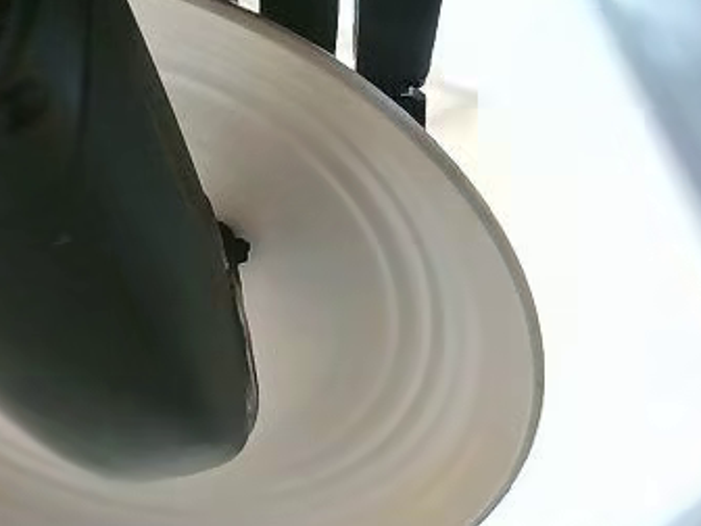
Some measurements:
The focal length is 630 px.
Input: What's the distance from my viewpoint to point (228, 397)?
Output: 8 centimeters
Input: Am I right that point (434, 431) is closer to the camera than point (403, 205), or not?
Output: no
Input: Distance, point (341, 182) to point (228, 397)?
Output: 5 centimeters
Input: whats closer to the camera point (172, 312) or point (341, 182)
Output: point (172, 312)
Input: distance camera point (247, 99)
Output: 11 centimeters
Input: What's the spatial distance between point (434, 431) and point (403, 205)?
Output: 6 centimeters
